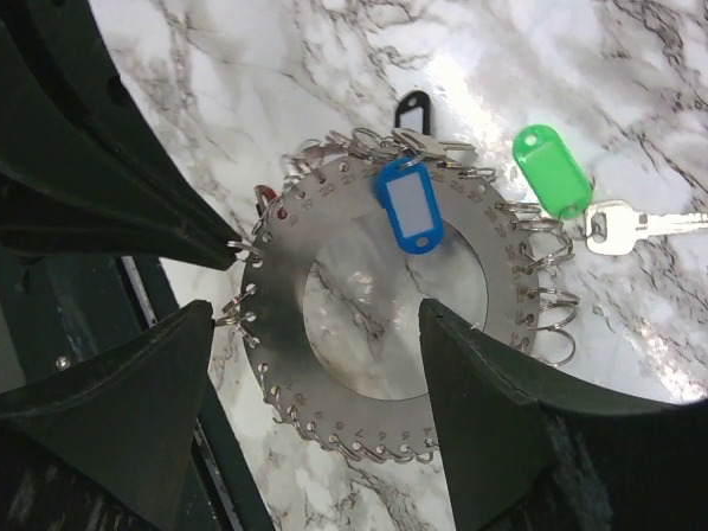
1. If I wanted my jaws lined up with the silver key seen at (625, 225), how far would I slide sideways?
Options: 5.6 inches to the left | 5.6 inches to the right
5.6 inches to the right
2. Report the distance the numbered metal plate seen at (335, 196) lies ahead of the fingertips along the gripper's heading.
Options: 2.5 inches | 1.5 inches | 0.9 inches | 4.3 inches
2.5 inches
3. The green tag seen at (561, 187) - right of the hand or not?
Options: No | Yes
Yes
